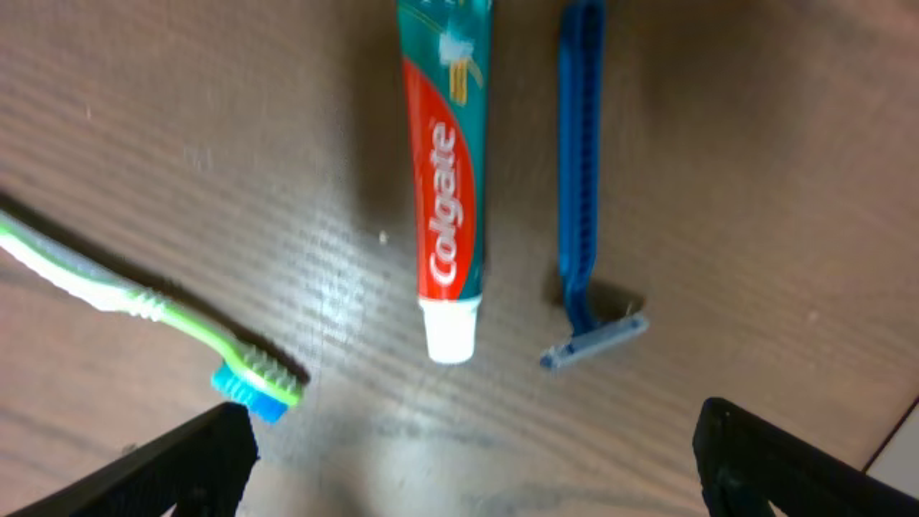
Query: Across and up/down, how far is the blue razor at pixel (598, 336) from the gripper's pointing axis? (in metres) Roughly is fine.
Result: right 0.05 m, then down 0.02 m
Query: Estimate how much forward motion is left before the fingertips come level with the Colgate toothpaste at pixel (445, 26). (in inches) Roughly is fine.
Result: 3 in
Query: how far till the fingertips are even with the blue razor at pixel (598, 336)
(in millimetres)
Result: 61 mm
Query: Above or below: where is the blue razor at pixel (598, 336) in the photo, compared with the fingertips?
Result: above
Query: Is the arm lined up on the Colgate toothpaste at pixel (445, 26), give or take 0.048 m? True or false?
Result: false
